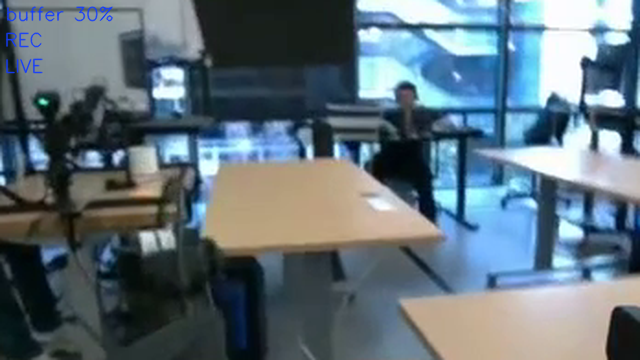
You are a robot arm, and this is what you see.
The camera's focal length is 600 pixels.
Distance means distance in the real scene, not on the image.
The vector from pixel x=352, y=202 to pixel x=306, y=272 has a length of 0.48 meters.
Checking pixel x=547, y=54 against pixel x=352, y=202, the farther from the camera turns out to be pixel x=547, y=54.
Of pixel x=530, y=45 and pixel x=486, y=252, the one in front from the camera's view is pixel x=486, y=252.
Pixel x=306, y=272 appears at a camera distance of 2.53 meters.
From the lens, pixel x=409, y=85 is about 4.23 meters away.
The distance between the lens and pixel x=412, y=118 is 4.08 meters.
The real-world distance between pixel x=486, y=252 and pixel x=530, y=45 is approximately 1.76 meters.
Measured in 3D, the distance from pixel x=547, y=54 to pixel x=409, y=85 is 1.18 meters.
